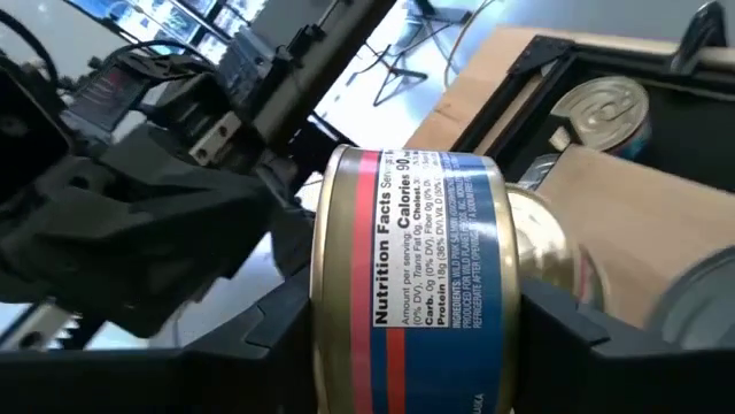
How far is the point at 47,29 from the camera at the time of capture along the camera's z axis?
208.6 cm

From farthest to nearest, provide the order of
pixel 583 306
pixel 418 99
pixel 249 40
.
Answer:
pixel 418 99 → pixel 249 40 → pixel 583 306

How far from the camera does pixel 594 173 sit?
23.3 centimetres

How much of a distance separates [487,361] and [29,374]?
0.070 metres

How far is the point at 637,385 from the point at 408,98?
2.236 meters

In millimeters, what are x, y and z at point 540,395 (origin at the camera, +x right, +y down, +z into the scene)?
(33, 37, 73)

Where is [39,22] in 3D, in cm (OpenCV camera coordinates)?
(-185.5, -102.6, 205.7)

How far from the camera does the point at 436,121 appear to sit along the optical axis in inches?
23.21

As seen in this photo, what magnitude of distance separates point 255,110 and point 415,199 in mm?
692

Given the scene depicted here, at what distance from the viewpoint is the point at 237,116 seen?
0.695 ft

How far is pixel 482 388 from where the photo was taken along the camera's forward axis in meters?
0.076

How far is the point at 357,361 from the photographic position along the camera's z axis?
0.246 ft

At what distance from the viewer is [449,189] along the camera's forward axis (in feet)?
0.290

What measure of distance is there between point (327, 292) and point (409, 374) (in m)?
0.023

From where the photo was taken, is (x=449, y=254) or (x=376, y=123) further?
(x=376, y=123)

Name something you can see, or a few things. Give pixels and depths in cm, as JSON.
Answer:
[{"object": "blue-and-red can", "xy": [431, 270], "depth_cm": 7.7}]

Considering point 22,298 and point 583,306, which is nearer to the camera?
point 583,306

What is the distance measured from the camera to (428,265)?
0.078 m
